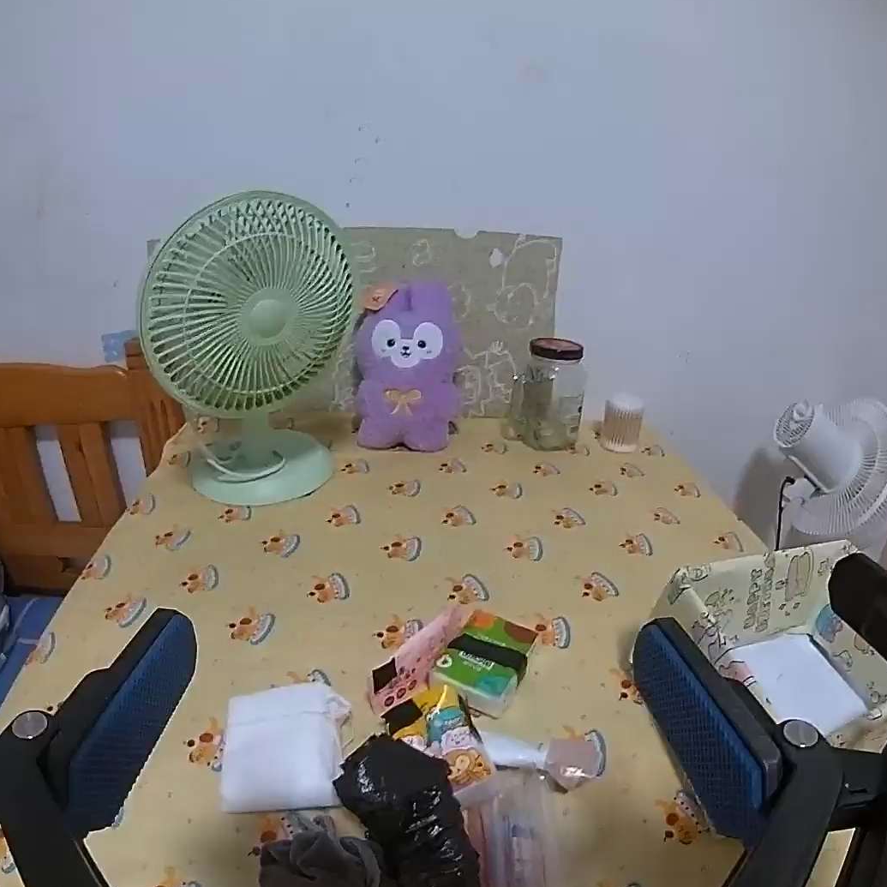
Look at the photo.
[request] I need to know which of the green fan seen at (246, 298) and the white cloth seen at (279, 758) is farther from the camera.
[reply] the green fan
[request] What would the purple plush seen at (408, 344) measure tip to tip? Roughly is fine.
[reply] approx. 220 millimeters
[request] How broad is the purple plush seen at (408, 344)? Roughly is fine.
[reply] approx. 126 millimeters
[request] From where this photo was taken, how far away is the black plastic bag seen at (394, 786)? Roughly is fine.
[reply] approx. 214 millimeters
